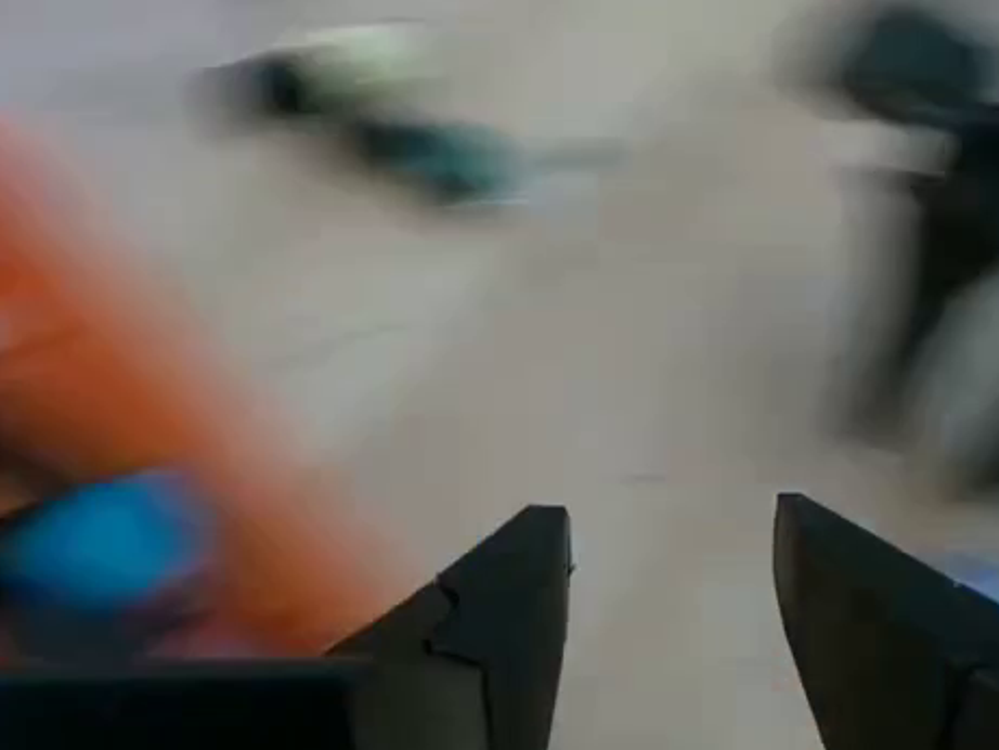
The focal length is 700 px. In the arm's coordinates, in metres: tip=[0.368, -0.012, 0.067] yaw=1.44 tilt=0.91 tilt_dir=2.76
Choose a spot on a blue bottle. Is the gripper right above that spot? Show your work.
Blue bottle: at (100, 538)
Going straight down, the gripper lands at: (556, 621)
Error right in the picture ~ -0.098 m
Error up in the picture ~ 0.007 m
Picture right, in the arm's axes = (cos(yaw), sin(yaw)) = (cos(1.44), sin(1.44)) = (0.130, 0.991)
Picture up, in the arm's axes = (-sin(yaw), cos(yaw)) = (-0.991, 0.130)
Move = error right * picture right + error up * picture up = -0.098 * (0.130, 0.991) + 0.007 * (-0.991, 0.130) = (-0.020, -0.096) m
New position = tip + move = (0.368, -0.012) + (-0.020, -0.096) = (0.348, -0.108) m
Length of the move = sqrt((-0.020)**2 + (-0.096)**2) = 0.098 m
Lined up (within 0.02 m)? 0.098 >= 0.02, so no
